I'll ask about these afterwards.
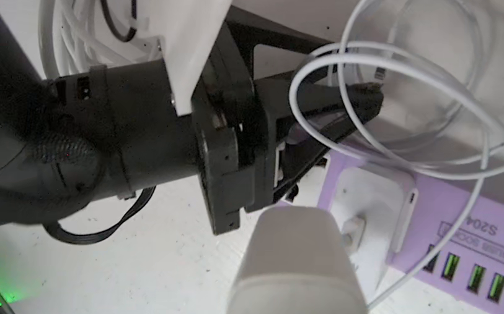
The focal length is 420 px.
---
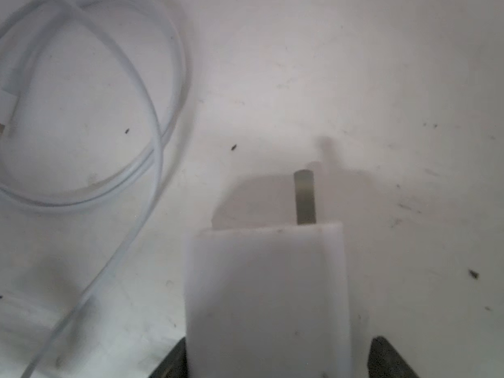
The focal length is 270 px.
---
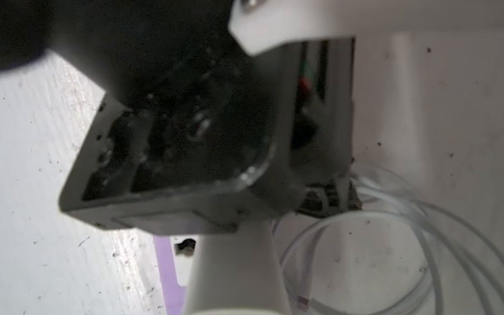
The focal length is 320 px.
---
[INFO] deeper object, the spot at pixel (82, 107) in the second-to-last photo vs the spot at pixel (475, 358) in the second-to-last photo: the spot at pixel (82, 107) in the second-to-last photo
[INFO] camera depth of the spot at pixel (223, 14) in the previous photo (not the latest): 12 centimeters
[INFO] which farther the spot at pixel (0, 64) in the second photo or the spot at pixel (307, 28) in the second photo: the spot at pixel (0, 64) in the second photo
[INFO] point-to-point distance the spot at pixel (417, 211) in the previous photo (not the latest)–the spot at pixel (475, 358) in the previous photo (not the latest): 5 centimeters
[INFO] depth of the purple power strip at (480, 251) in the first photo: 22 centimeters
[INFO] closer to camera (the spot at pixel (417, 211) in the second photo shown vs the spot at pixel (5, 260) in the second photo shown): the spot at pixel (417, 211) in the second photo shown
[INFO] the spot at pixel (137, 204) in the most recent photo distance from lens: 6 centimeters
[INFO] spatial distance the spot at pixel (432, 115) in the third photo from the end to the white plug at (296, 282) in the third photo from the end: 19 centimeters
